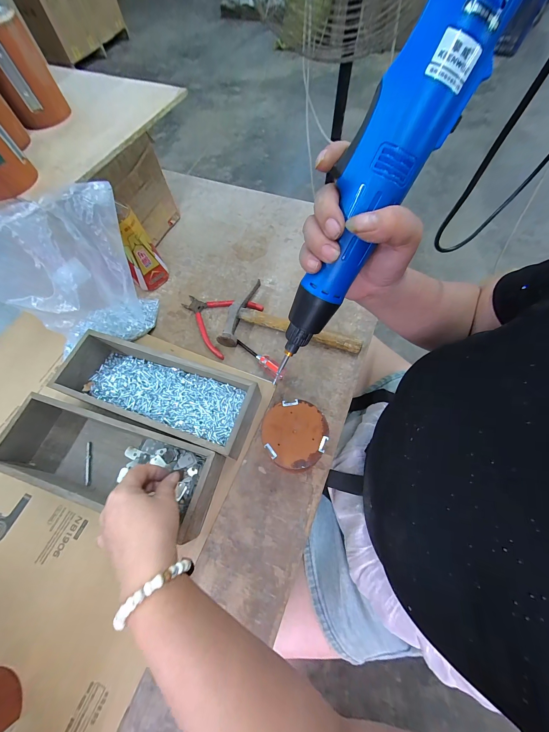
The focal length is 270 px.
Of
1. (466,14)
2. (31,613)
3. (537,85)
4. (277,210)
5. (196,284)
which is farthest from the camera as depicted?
(277,210)

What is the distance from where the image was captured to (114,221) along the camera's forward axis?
0.386 m

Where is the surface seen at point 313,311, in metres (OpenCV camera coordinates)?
(0.032, -0.045, 0.221)

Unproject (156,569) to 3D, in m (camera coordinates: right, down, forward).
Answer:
(-0.089, 0.153, 0.202)

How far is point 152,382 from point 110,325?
5.93 inches

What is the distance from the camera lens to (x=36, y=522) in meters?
0.361

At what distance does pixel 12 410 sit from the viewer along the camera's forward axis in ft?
1.420

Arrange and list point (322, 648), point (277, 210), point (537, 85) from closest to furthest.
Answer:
point (537, 85) → point (322, 648) → point (277, 210)

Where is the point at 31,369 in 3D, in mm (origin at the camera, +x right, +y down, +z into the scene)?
(-412, 6, 454)

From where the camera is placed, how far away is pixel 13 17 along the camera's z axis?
1.102 feet

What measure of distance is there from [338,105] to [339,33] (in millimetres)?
194

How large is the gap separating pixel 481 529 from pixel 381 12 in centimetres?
109.3

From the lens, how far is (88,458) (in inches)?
15.17

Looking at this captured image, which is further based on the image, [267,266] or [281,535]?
[267,266]

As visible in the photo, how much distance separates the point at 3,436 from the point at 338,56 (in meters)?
1.124

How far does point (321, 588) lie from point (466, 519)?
310 millimetres

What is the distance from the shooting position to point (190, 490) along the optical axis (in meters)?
0.347

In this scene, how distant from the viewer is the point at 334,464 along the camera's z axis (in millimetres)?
402

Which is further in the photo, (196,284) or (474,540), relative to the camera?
(196,284)

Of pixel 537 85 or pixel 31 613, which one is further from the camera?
pixel 31 613

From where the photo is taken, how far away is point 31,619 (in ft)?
1.042

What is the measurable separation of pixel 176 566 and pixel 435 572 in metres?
0.186

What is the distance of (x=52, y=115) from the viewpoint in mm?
408
